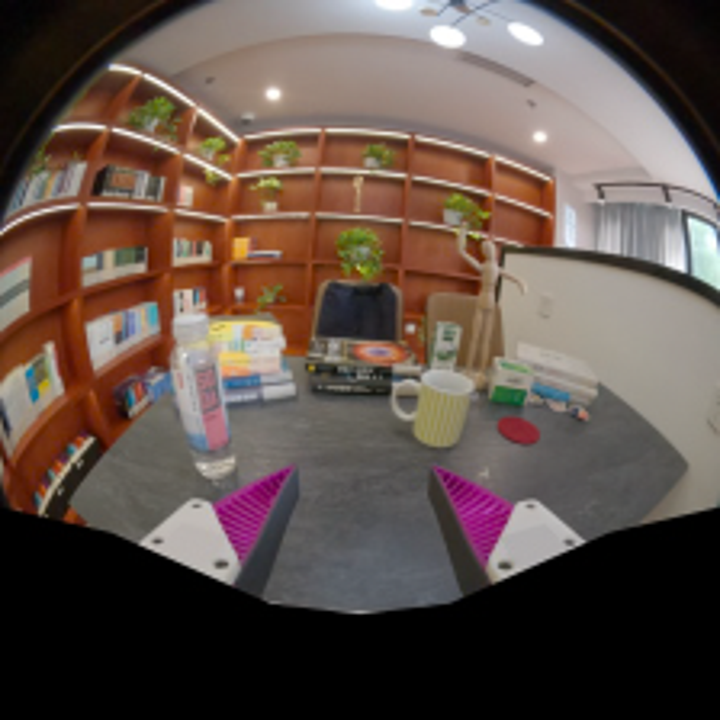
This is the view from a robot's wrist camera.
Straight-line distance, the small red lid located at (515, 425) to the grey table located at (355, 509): 350 mm.
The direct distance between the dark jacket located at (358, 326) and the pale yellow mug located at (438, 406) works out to 842 mm.
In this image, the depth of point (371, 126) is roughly 1874 mm.
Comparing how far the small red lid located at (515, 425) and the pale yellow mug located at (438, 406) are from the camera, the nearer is the pale yellow mug.
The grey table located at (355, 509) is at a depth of 285 mm.
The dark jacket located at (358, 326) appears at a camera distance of 1187 mm.
